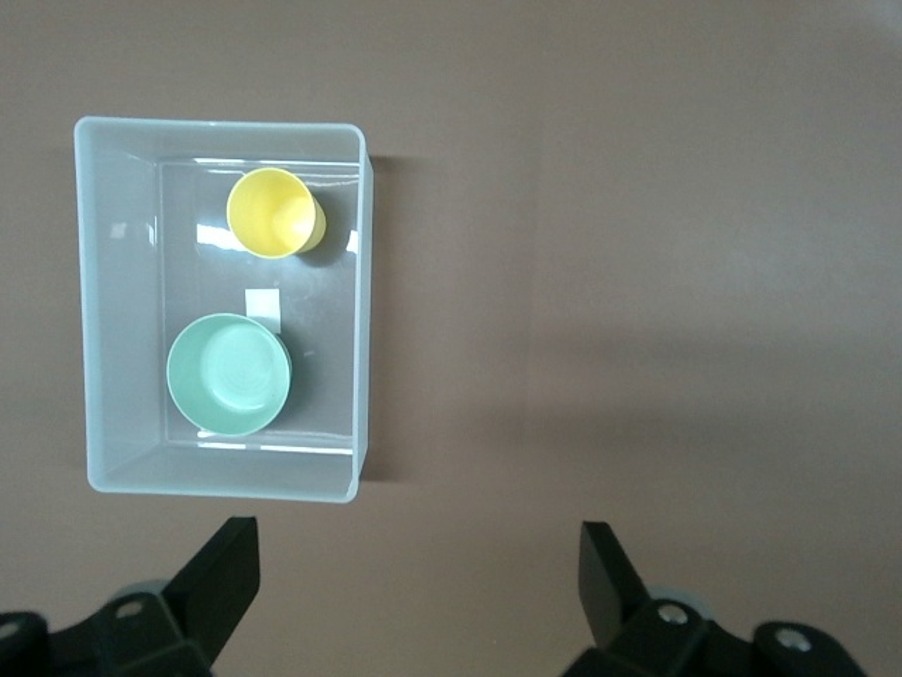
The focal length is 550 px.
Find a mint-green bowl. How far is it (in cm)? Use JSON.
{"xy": [227, 366], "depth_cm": 56.6}
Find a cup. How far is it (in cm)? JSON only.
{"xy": [274, 215], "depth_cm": 54.4}
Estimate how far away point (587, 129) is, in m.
0.536
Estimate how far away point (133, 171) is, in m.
0.515
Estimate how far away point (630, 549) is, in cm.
58.2
